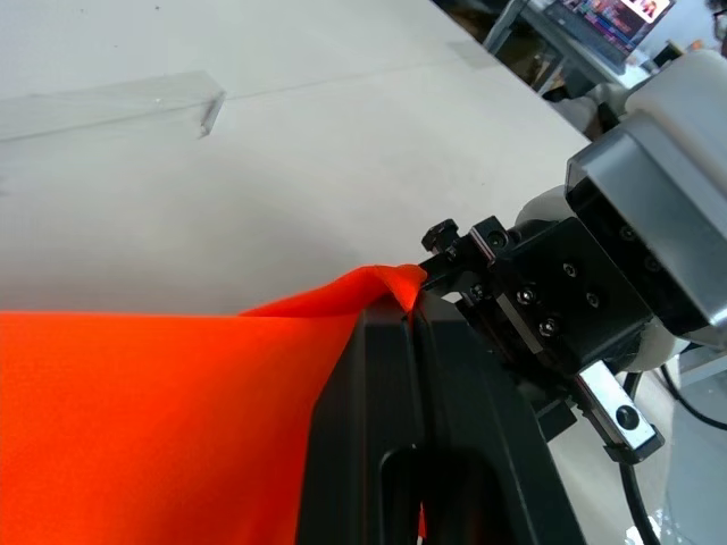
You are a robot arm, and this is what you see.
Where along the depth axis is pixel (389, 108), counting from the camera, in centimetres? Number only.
39.8
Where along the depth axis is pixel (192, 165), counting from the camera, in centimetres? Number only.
25.2
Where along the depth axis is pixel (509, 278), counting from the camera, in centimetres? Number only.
13.3
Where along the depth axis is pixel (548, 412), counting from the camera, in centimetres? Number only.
13.2
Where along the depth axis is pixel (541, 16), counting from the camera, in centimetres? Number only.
123.0
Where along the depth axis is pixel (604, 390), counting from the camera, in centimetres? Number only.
12.5
